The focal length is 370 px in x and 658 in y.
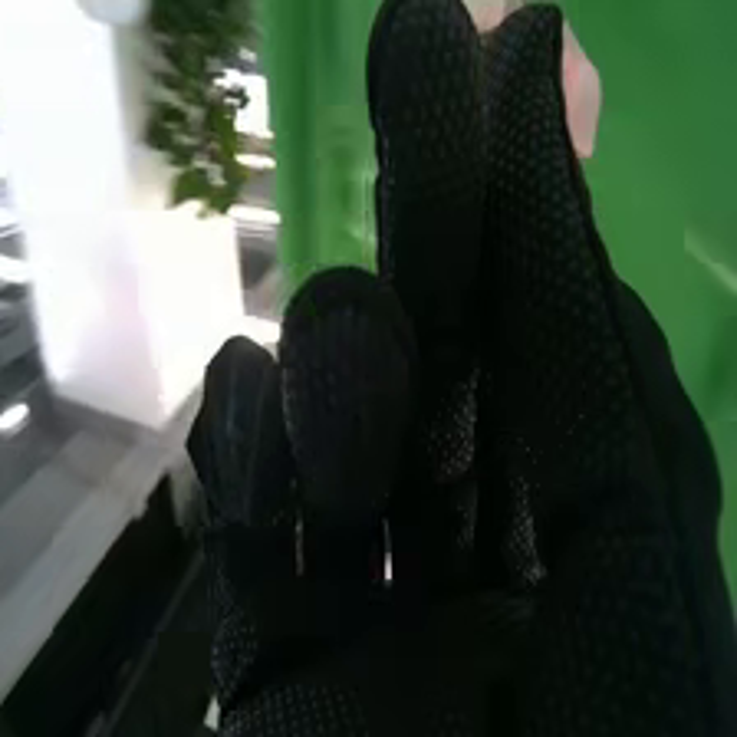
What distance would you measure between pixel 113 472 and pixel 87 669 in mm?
755

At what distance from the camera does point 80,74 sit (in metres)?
2.126

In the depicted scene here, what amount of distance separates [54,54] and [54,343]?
118.5 centimetres

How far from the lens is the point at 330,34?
3.744ft

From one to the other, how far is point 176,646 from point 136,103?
77.44 inches

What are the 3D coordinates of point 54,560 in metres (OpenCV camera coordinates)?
(-2.065, 0.713, 2.392)

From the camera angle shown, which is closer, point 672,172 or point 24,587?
point 672,172

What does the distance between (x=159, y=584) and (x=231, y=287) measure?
1409 mm

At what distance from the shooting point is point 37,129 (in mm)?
2252

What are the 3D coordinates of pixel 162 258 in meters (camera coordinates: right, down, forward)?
(-1.416, -0.409, 2.498)

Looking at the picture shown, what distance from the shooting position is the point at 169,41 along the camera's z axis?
86.96 inches

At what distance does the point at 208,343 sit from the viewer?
2998mm

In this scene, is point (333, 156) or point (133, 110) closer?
point (333, 156)

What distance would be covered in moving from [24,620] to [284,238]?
2.275 metres

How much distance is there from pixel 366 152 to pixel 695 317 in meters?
1.002

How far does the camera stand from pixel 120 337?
8.389ft

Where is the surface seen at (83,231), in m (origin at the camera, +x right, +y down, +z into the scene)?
(-1.869, -0.488, 2.387)

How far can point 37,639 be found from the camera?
7.036ft

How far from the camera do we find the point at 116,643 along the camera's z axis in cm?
251.6

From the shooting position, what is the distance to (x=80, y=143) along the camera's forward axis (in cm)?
223.0

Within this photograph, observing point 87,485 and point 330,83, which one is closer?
point 330,83
